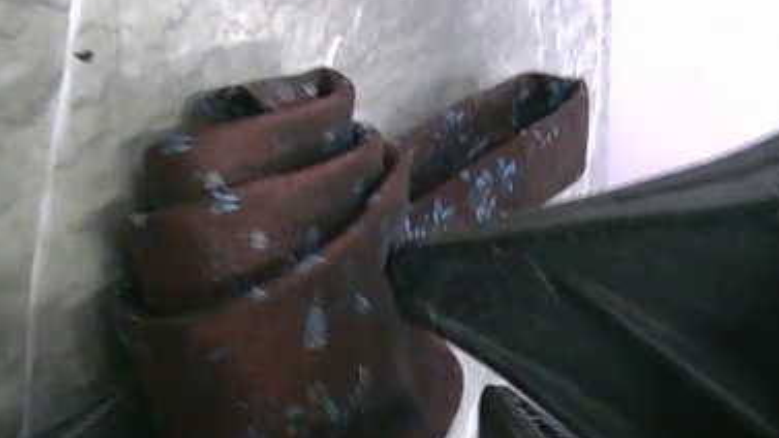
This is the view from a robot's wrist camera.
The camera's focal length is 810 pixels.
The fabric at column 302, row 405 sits 24 millimeters from the gripper's fingertips.
